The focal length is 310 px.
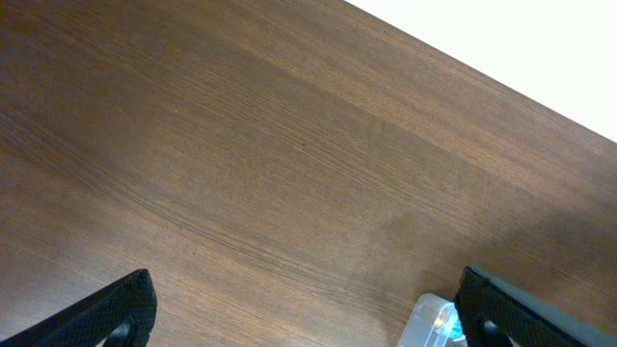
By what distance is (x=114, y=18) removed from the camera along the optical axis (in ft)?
1.473

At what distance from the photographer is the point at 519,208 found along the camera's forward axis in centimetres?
49.1

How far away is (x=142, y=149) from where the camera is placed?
0.432 m

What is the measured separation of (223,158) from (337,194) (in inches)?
6.79

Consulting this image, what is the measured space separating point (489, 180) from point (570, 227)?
0.157 m

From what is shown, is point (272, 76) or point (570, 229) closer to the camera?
point (272, 76)

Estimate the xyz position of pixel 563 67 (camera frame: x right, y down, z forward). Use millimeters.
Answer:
(358, -151, 436)

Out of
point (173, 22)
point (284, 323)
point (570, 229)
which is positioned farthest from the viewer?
point (570, 229)

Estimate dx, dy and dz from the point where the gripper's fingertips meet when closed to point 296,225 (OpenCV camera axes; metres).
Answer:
(-0.018, 0.038, 0.351)

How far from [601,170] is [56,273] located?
2.737 ft

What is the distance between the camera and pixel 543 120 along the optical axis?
1.686 ft

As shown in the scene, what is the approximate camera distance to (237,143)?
45.0 centimetres

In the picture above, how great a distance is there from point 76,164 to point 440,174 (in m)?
0.520

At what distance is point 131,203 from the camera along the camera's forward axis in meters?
0.423

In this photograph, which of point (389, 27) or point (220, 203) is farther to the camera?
point (389, 27)

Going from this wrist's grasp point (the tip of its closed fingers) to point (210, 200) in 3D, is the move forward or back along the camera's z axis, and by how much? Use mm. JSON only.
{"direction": "forward", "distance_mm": 341}

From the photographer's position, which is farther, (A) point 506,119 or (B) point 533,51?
(A) point 506,119

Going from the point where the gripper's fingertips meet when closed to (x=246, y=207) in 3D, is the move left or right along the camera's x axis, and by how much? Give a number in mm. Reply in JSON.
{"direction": "left", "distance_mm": 88}

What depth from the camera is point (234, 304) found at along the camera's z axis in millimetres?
425

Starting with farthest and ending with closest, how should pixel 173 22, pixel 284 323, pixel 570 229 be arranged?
pixel 570 229 > pixel 173 22 > pixel 284 323

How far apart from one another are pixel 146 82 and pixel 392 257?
0.437m

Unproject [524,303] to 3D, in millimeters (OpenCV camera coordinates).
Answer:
(48, 29, 70)

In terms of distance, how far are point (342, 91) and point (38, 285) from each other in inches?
19.24

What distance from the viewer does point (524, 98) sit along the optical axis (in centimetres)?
51.5

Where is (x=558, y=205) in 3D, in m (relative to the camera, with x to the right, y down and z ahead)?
(0.402, 0.050, 0.500)

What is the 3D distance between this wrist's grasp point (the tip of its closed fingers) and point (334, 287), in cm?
37.2

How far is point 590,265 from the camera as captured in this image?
0.496 meters
